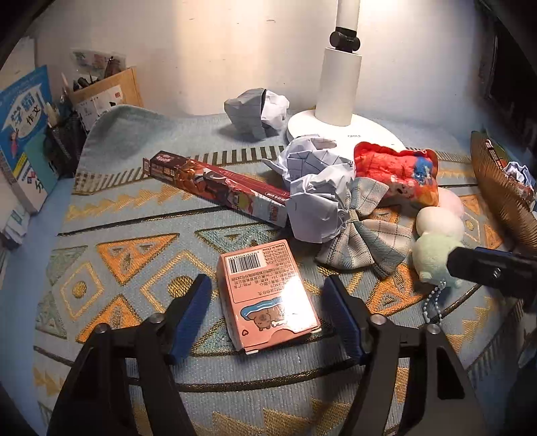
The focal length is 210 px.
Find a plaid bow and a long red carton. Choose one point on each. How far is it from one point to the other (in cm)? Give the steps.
Plaid bow: at (362, 241), depth ≈ 12.8 cm
Long red carton: at (218, 184), depth ≈ 15.7 cm
Offset in the image plane ≈ 11.1 cm
Depth offset = 15.7 - 12.8 = 2.9 cm
Distance = √(offset in the image plane² + depth offset²) = √(11.1² + 2.9²) = 11.5 cm
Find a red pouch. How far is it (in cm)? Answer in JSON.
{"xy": [399, 174], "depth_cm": 14.6}
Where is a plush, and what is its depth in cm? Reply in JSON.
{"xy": [436, 241], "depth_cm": 11.0}
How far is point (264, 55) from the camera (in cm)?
22.0
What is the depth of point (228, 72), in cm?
23.4
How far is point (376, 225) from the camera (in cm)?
12.8
